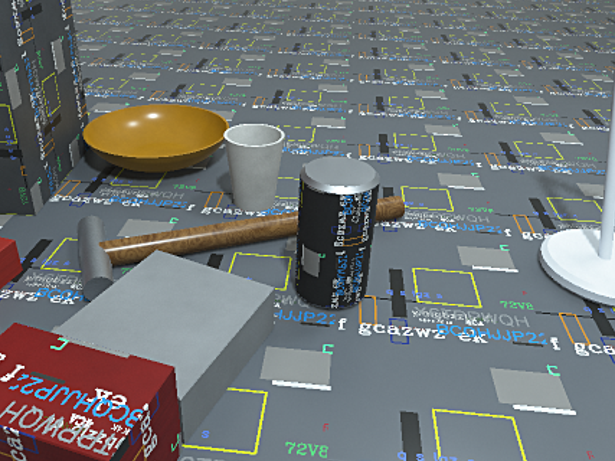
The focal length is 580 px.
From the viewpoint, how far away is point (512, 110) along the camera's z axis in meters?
0.994

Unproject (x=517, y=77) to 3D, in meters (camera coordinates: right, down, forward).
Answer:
(0.424, -0.310, 1.169)

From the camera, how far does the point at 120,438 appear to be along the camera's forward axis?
29.7cm

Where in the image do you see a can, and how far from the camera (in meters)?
[334,231], 0.467 meters

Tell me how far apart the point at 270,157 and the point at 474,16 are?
1.323 meters

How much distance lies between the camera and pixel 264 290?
1.516 feet

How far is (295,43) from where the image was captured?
1331 millimetres

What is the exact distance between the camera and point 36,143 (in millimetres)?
619

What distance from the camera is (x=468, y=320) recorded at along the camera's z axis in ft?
1.676

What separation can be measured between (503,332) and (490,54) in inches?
38.94

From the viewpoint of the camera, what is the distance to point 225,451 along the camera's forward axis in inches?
15.10

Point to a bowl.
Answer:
[156, 136]

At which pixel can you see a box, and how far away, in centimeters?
(182, 326), 42.1 centimeters

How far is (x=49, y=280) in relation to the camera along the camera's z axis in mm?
530

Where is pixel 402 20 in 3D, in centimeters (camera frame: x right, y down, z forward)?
(26.5, -58.5, 160.3)
